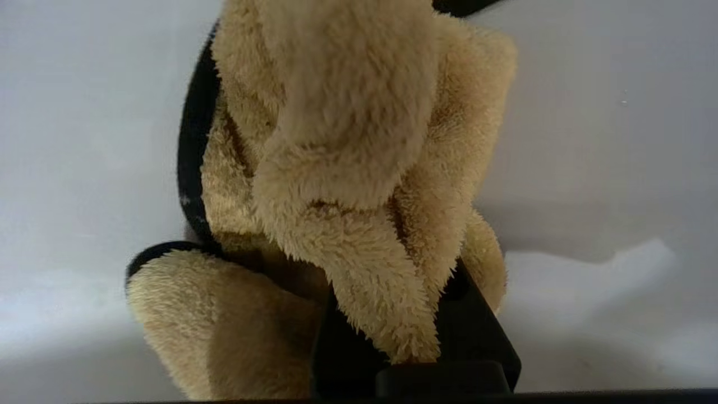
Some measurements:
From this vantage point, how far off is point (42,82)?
Approx. 12.7cm.
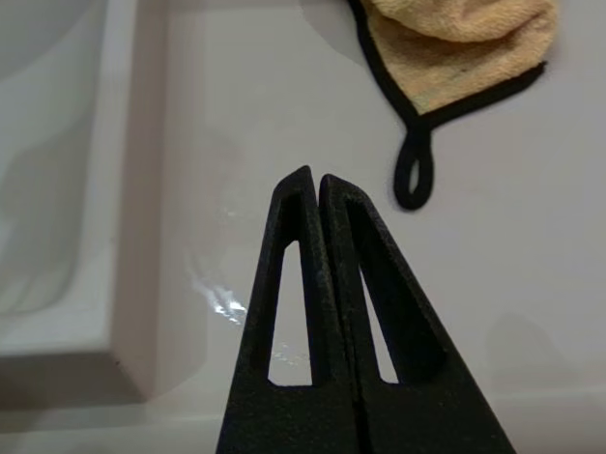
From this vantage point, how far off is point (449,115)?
Approx. 32.6cm.
